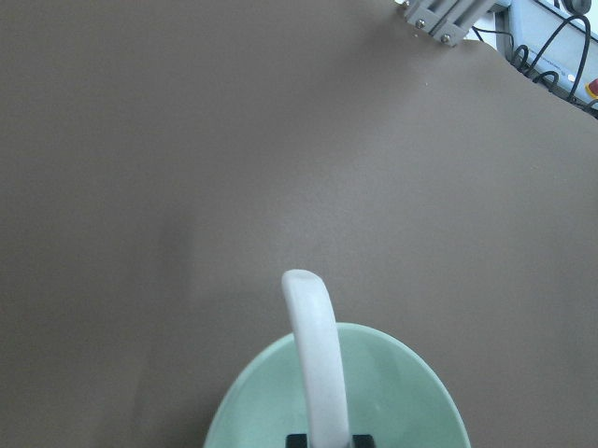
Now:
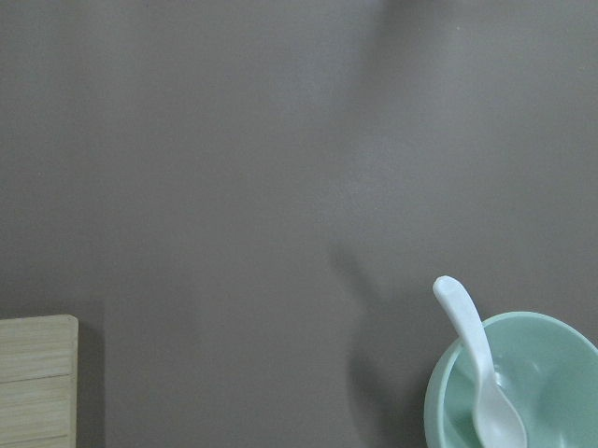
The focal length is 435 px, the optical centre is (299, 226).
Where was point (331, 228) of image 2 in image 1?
[214, 190]
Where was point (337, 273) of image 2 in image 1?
[199, 237]
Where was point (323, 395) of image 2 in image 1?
[113, 360]
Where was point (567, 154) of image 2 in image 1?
[498, 230]
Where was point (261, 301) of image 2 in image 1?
[91, 226]
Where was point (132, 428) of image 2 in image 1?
out of view
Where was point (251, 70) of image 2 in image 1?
[200, 21]
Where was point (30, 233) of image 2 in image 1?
out of view
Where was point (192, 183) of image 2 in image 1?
[78, 84]
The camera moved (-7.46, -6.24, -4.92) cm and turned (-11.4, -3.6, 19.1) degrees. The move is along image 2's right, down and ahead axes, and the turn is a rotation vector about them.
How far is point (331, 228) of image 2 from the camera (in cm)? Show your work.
Match in image 1: (214, 190)
Lens distortion: small
Without the rotation = (214, 190) rotated by (11.4, 3.6, -19.1) degrees = (218, 129)
Parallax in x = 218 - 331 = -113 px
Pixels from centre = 218 - 299 = -81 px
Depth = (focal length * move right - pixels from centre * move ahead) / parallax = (435 * (-7.46) - (-81) * (-4.92)) / (-113) = (-3245.1 - 398.52) / (-113) = -3643.62 / (-113) = 32.2 cm
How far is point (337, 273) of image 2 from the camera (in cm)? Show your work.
Match in image 1: (199, 237)
Lens distortion: small
Without the rotation = (199, 237) rotated by (11.4, 3.6, -19.1) degrees = (221, 179)
Parallax in x = 221 - 337 = -116 px
Pixels from centre = 221 - 299 = -78 px
Depth = (focal length * move right - pixels from centre * move ahead) / parallax = (435 * (-7.46) - (-78) * (-4.92)) / (-116) = (-3245.1 - 383.76) / (-116) = -3628.86 / (-116) = 31.3 cm
